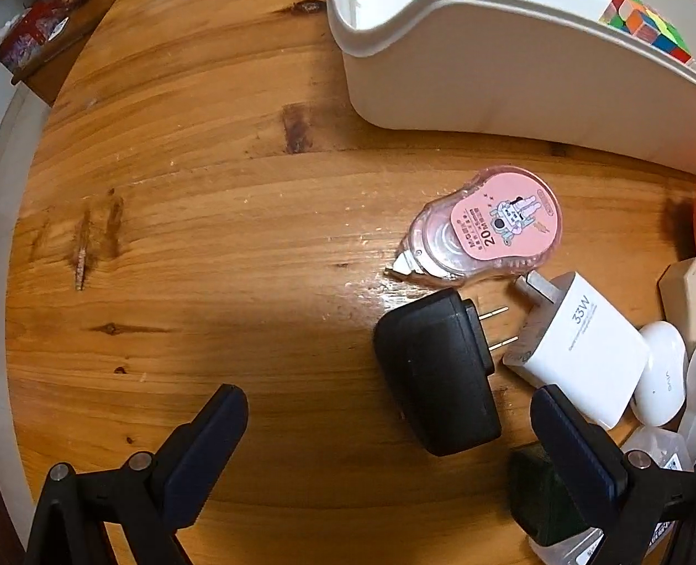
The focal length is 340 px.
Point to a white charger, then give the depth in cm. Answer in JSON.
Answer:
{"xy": [579, 347], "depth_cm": 10.0}

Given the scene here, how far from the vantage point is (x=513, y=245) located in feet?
0.384

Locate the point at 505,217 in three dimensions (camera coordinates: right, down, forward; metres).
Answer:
(0.060, -0.025, 0.119)

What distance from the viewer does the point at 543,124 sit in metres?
0.123

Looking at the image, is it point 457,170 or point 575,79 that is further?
point 457,170

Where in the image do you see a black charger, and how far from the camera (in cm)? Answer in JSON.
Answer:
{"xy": [435, 369], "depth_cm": 10.4}

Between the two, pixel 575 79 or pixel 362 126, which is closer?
pixel 575 79

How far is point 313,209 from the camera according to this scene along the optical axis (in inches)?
5.52

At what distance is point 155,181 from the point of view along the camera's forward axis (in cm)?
14.8

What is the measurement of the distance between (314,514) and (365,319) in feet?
0.284

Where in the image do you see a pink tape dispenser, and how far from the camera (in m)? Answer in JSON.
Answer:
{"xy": [488, 231], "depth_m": 0.118}

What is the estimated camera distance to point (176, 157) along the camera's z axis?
0.149 m

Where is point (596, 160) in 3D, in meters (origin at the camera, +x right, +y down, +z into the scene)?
(0.133, -0.068, 0.140)

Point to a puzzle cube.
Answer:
(648, 27)

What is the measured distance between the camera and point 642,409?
10.3 centimetres

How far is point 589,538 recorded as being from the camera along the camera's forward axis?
0.265ft

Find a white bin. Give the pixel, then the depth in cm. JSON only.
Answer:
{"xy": [523, 82], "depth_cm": 9.6}

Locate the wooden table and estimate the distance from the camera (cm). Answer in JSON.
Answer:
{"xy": [192, 198], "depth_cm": 14.4}

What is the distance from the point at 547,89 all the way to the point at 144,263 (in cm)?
18.7

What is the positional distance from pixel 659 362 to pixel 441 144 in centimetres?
14.4

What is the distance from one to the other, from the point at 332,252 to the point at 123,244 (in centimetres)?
10.8

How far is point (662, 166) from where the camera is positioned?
5.44 inches
